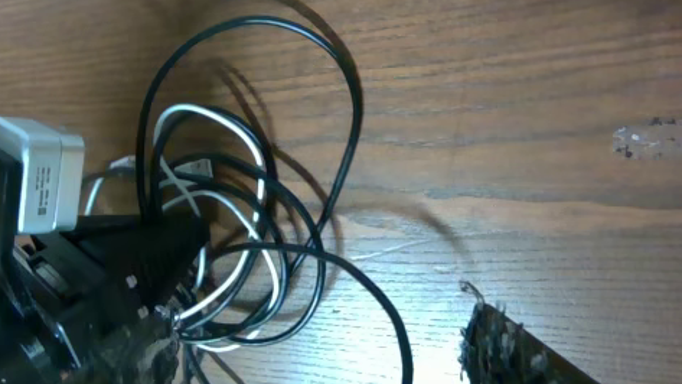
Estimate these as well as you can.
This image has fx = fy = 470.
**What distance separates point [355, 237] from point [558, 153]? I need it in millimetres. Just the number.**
110

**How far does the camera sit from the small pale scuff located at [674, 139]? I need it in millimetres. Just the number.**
210

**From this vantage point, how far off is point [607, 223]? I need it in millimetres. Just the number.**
222

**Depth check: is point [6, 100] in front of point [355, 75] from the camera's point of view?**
no

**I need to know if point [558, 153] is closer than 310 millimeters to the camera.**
yes

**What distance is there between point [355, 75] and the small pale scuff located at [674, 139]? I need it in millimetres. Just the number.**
147

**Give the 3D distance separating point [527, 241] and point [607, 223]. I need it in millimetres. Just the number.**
35

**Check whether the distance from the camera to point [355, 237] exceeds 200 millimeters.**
yes

